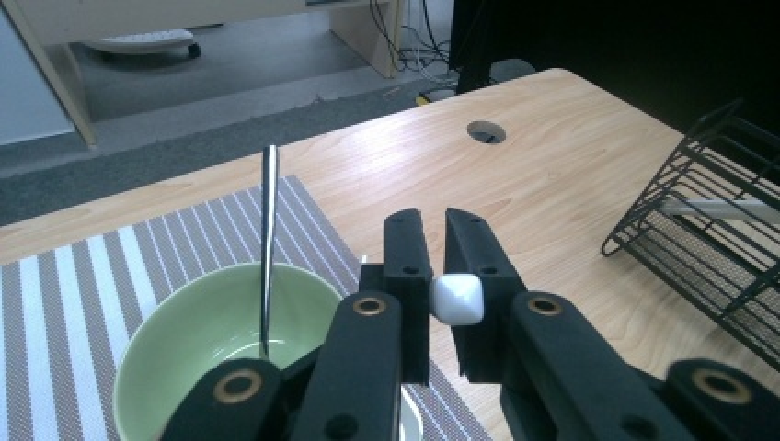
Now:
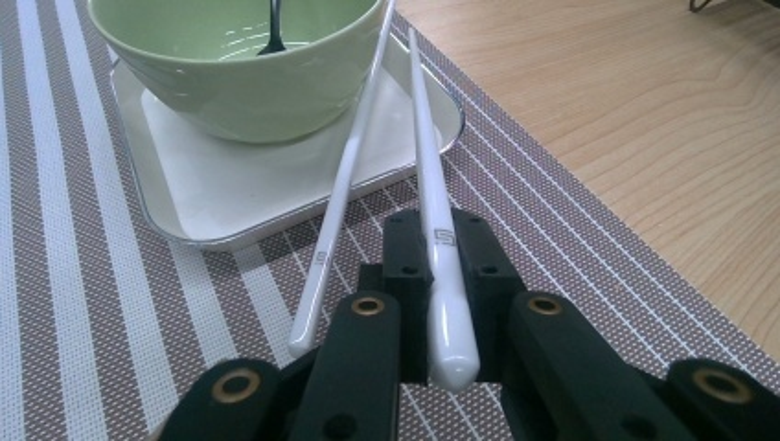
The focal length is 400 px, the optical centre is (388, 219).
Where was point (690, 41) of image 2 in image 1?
[603, 291]
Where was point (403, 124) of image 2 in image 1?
hidden
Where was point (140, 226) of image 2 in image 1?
out of view
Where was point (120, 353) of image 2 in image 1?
out of view
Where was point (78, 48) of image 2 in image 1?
[79, 334]
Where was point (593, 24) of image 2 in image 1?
[527, 276]
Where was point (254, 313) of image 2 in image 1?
out of view
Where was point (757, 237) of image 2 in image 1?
out of view
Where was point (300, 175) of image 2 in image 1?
out of view
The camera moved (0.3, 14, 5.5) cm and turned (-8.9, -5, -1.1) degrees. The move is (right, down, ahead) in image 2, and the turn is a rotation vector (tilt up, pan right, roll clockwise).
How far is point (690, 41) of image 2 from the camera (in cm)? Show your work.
Match in image 1: (603, 291)
Lens distortion: small
Without the rotation = (603, 291) rotated by (8.9, 5, 1.1) degrees = (645, 235)
Shift in y = 235 - 41 = 194 px
Pixels from centre = 235 - 219 = 16 px
Depth = (focal length × move down - pixels from centre × move ahead) / shift = (400 × 14 - 16 × 5.5) / 194 = (5600 - 88) / 194 = 5512 / 194 = 28.4 cm
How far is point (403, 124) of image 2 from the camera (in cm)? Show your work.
Match in image 1: hidden, so can't triangulate
Depth by eye ≈ 21.6 cm
